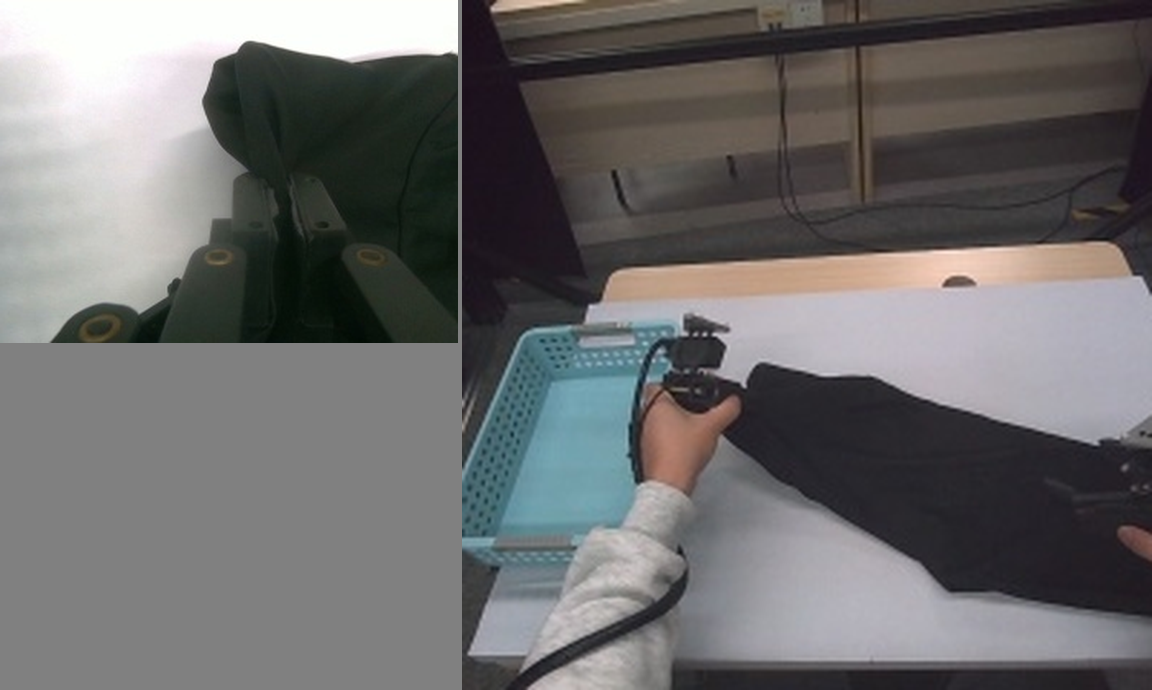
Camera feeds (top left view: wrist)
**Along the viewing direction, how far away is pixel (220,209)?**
16.1 cm

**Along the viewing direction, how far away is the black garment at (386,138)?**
18.2 cm

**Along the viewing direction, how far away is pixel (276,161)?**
11.8 cm

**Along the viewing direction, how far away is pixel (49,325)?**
13.5 cm

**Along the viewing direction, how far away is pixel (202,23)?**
18.6 cm

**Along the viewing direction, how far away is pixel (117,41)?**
17.2 cm

